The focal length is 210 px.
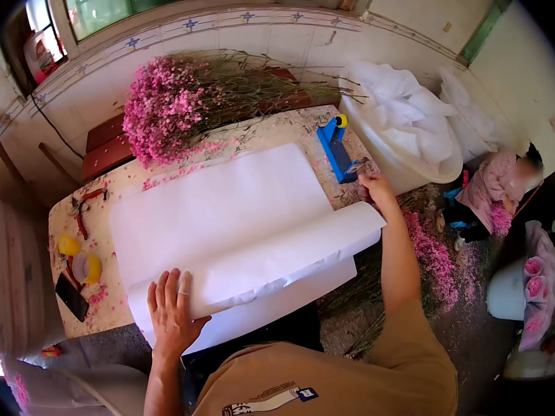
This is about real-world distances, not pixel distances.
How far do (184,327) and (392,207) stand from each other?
51.1cm

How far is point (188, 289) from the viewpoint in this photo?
361 mm

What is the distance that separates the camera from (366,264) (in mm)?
1108

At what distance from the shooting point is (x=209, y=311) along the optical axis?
14.77 inches

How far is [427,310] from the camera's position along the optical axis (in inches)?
38.95

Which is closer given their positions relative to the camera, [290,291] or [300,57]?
[290,291]

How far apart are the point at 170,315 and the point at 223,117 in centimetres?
60.4

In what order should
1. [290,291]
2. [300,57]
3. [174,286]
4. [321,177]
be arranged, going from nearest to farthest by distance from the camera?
[174,286], [290,291], [321,177], [300,57]

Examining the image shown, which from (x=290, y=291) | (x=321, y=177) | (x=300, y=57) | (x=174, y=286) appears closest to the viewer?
(x=174, y=286)

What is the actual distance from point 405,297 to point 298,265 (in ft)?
0.759

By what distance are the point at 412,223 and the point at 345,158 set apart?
75.2 cm

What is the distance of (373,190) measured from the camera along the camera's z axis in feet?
1.617

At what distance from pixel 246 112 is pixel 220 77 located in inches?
6.06

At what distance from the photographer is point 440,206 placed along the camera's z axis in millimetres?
1539

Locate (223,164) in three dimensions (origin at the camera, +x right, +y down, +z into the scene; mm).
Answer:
(-151, -123, 583)

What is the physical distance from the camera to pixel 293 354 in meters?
0.332

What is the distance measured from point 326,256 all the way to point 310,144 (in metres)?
0.386

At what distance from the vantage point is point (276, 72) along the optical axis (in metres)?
0.845

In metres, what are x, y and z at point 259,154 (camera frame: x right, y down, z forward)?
(-0.053, -0.157, 0.612)

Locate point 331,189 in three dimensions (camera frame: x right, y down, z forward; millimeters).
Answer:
(159, -54, 621)

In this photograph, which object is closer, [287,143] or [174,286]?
[174,286]

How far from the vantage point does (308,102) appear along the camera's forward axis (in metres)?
0.747
